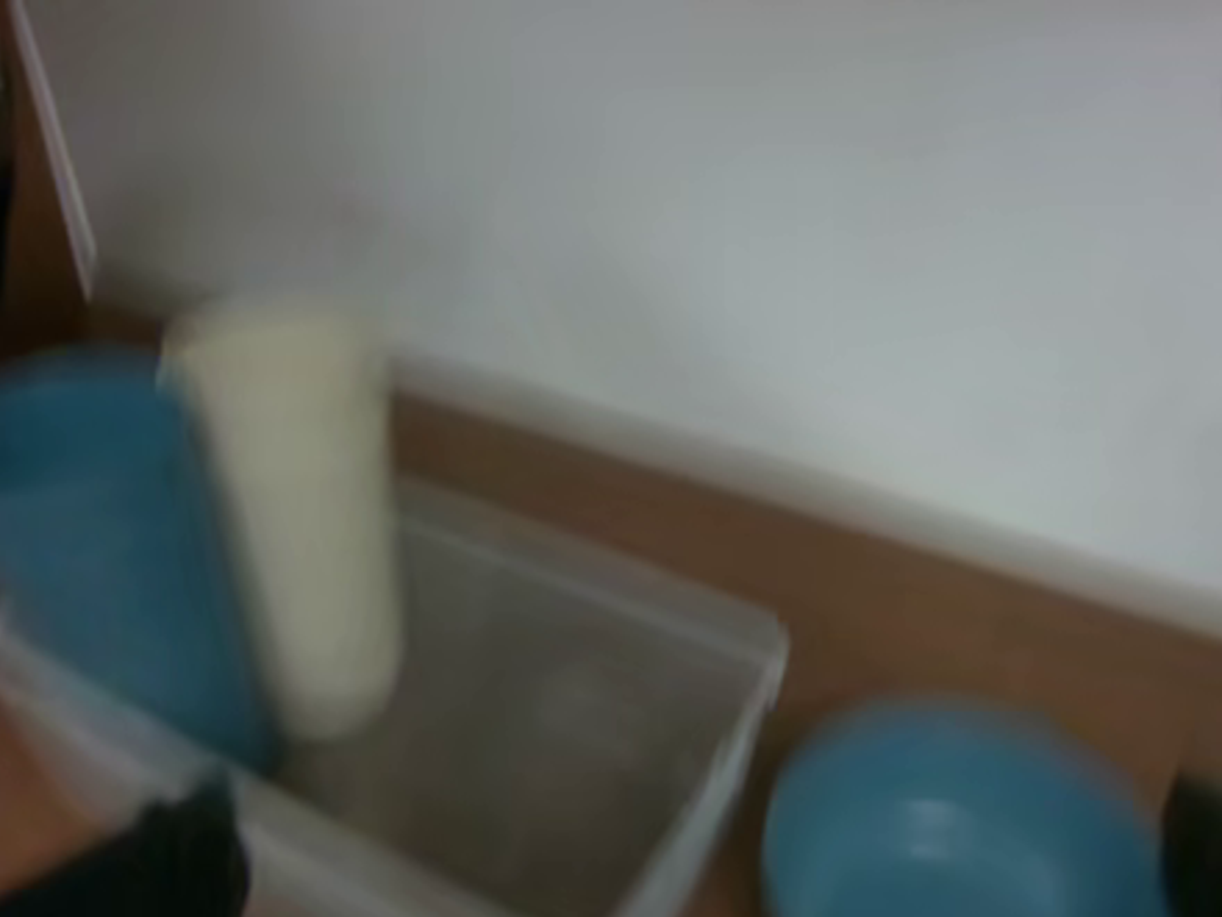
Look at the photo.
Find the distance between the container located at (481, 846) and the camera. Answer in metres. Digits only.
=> 0.422
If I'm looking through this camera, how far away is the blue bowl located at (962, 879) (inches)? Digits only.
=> 16.6
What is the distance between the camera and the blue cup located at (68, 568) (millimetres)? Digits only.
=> 319
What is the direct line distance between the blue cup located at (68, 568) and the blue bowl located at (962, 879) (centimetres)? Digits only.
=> 39.6
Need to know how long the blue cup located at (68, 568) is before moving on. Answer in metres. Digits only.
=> 0.184
